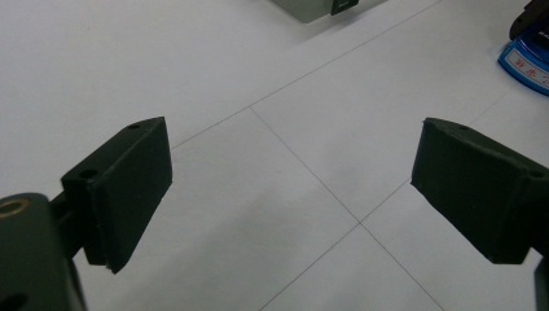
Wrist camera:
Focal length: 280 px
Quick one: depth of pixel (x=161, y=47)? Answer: It's about 20.1 cm away.
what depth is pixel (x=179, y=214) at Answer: Somewhere near 13.5 cm.
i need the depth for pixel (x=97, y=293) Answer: Looks like 11.6 cm.
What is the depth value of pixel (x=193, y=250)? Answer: Somewhere near 12.7 cm.
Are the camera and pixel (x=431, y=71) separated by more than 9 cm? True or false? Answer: true
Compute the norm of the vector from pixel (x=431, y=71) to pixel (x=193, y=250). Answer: About 19.2 cm apart.
